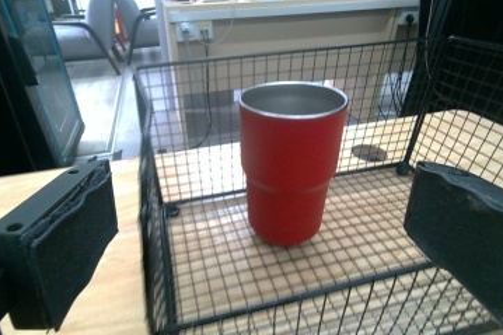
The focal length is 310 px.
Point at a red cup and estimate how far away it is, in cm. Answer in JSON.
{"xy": [292, 167], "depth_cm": 22.7}
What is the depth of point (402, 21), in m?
1.59
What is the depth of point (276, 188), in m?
0.24
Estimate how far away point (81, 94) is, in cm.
263.1
